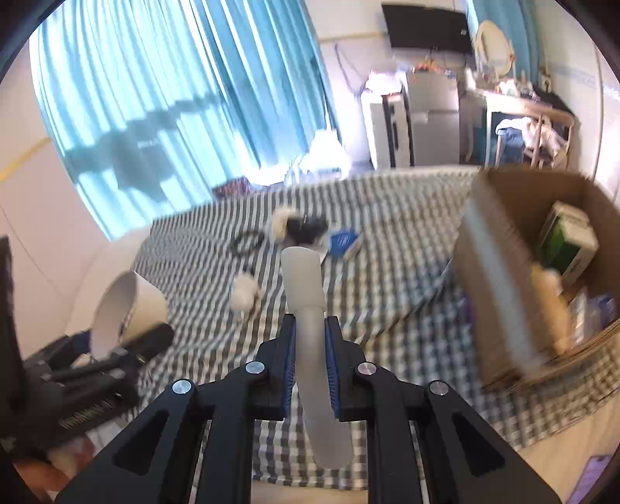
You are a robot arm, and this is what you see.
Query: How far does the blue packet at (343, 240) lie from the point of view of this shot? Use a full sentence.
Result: Seen from the camera, the blue packet at (343, 240) lies at a depth of 383 mm.
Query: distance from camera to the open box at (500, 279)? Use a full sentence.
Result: The distance between the camera and the open box at (500, 279) comes out to 168 mm.
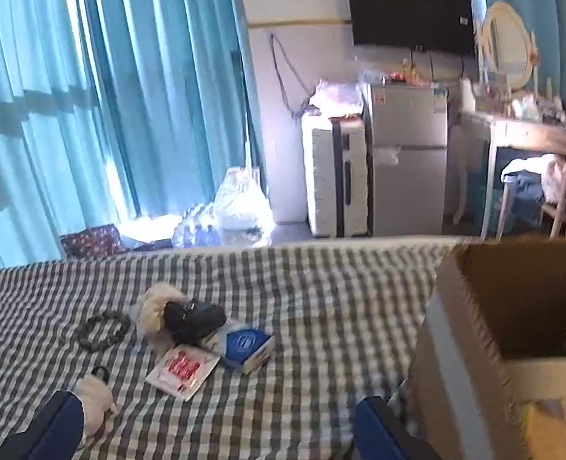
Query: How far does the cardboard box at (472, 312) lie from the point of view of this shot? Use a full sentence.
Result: Seen from the camera, the cardboard box at (472, 312) lies at a depth of 217 mm.
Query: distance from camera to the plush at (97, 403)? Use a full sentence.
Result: The distance between the camera and the plush at (97, 403) comes out to 307 mm.
